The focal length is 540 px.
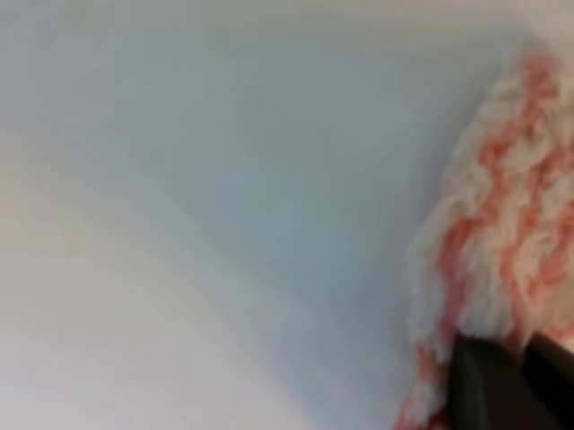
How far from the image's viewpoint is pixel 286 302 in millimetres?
153

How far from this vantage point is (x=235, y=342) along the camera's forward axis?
0.16 meters

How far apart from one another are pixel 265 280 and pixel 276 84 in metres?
0.05

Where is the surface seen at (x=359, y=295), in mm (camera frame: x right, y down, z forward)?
(22, 18, 149)

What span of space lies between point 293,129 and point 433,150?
0.118ft

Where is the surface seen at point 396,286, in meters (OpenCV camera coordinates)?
(0.032, 0.015, 0.148)

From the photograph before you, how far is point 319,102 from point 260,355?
0.07 m

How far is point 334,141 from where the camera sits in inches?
5.59

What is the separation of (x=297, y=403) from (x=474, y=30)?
0.11 m

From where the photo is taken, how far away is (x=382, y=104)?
0.455ft

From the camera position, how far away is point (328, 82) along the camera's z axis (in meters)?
0.14

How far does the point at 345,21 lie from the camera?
136 millimetres

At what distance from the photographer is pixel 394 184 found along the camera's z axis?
142 millimetres

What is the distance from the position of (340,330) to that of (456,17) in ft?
0.28

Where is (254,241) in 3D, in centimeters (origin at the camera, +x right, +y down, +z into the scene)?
(-0.6, 0.3, 15.1)

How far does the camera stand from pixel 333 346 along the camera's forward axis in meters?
0.15

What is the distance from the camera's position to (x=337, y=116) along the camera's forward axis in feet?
0.46

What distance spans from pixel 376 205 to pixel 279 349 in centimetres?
5.0
